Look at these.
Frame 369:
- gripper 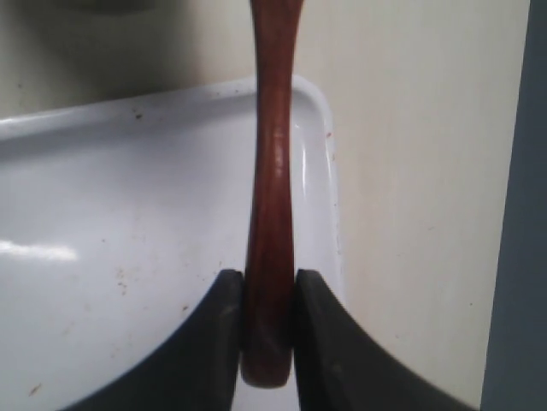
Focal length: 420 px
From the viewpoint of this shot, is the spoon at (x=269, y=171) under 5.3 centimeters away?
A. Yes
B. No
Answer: B
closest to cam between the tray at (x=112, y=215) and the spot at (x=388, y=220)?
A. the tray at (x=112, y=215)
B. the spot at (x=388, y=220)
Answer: A
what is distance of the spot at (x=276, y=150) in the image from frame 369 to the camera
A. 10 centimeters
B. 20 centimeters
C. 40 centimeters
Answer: A
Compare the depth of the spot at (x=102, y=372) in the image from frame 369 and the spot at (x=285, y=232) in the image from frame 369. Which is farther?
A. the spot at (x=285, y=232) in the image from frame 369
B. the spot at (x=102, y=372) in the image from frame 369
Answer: B
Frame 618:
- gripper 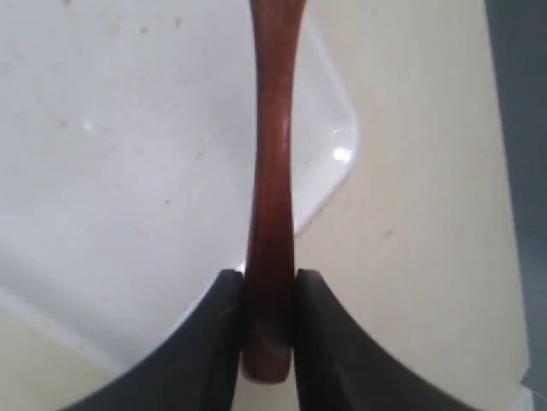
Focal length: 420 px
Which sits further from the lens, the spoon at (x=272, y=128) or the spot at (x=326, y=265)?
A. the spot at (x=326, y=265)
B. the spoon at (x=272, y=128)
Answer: A
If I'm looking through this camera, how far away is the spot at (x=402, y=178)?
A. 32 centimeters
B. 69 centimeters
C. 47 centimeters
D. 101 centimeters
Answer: A
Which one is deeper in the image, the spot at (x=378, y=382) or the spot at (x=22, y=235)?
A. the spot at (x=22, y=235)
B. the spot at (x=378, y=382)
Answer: A
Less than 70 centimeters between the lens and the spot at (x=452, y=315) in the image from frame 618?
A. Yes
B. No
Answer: A
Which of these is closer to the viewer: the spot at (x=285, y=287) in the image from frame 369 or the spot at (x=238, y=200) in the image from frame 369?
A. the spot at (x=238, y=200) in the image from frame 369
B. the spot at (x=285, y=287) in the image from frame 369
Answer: B
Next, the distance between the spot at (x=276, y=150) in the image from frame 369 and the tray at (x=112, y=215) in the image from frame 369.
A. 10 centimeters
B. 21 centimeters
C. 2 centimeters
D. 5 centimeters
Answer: A
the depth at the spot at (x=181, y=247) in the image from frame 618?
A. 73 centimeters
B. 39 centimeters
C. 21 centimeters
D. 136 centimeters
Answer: C
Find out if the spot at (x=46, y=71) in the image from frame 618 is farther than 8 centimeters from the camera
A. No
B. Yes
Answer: B
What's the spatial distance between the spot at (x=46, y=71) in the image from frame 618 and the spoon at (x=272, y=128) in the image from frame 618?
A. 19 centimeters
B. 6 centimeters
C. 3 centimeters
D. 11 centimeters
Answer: D
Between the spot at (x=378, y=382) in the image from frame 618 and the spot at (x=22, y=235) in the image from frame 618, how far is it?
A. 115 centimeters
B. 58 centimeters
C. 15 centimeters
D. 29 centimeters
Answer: C
